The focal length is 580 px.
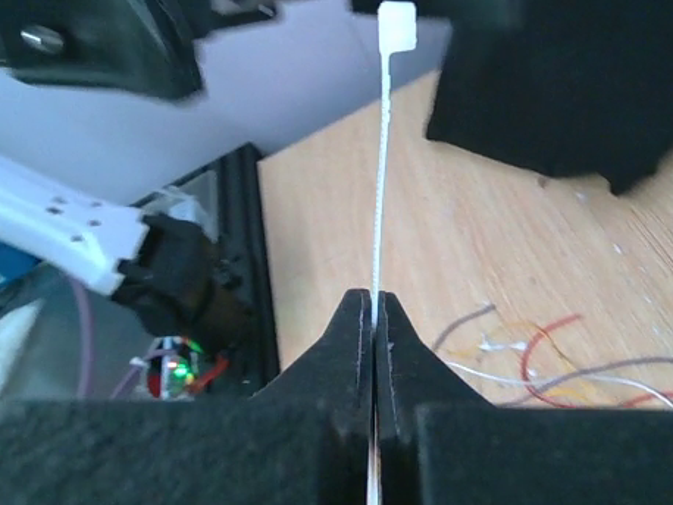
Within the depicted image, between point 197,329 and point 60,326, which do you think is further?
point 60,326

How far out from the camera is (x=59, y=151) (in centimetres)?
78.3

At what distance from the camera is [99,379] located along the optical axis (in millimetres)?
663

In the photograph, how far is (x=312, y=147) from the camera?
0.74m

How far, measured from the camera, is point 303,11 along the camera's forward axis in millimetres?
705

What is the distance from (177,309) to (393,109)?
361mm

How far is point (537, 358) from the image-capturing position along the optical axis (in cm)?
42.9

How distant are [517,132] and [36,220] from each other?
1.369 feet

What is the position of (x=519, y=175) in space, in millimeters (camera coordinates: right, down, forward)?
(178, -75, 545)

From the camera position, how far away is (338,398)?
0.08 meters

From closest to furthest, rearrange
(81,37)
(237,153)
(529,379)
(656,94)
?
(81,37) < (529,379) < (656,94) < (237,153)

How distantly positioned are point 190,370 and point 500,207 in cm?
33.3

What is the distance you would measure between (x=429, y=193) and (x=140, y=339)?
1.179ft

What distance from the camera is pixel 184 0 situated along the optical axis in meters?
0.17

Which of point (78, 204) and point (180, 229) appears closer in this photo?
point (78, 204)

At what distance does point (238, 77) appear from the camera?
751 mm

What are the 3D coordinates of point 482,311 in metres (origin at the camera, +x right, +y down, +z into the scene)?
(0.123, 0.050, 0.477)

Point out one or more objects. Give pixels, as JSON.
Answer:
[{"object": "thin white plastic zip tie", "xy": [382, 159]}]
